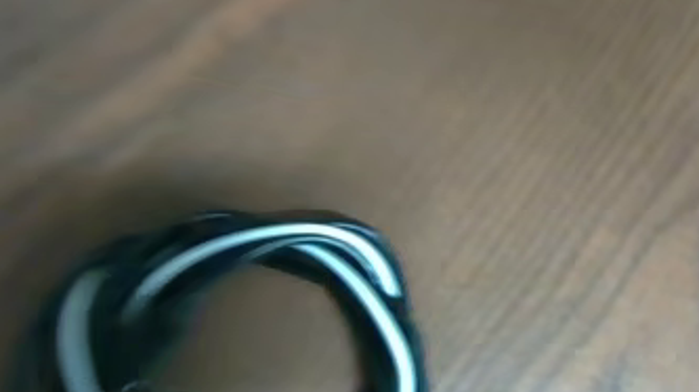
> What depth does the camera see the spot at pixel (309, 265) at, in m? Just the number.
0.240
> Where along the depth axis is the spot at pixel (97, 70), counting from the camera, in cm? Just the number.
25.8
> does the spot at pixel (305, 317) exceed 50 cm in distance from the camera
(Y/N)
N
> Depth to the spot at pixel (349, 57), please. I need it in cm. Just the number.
26.7
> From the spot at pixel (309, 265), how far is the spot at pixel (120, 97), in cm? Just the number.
9.1
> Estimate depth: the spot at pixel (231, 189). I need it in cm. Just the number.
24.8
